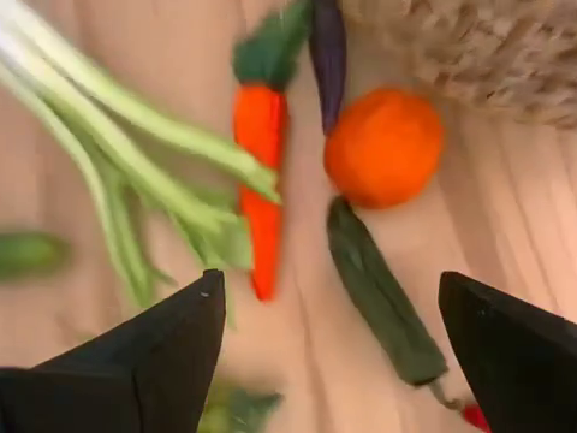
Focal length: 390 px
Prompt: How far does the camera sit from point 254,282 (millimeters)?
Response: ~273 mm.

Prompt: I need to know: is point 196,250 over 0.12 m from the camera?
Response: Yep.

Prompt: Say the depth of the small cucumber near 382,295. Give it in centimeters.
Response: ~25.9 cm.

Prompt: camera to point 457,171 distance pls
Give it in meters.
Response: ~0.277 m.

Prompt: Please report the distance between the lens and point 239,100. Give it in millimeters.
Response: ~277 mm.

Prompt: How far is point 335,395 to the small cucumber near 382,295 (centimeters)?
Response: ~7.7 cm.

